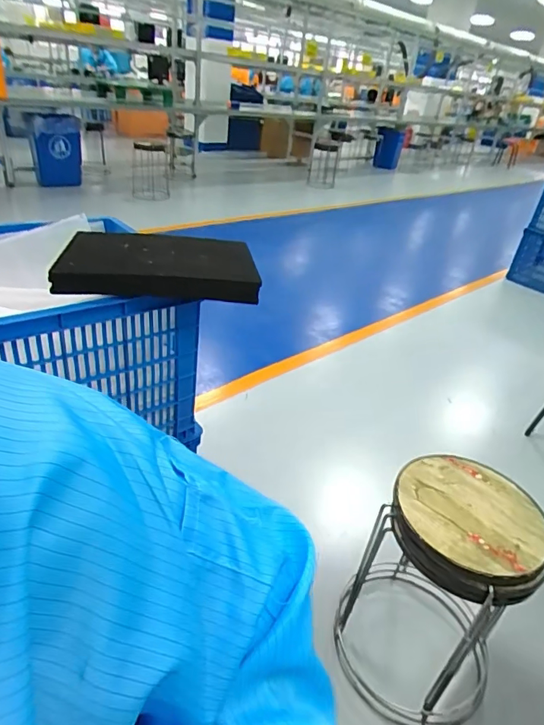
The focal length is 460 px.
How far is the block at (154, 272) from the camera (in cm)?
87.8
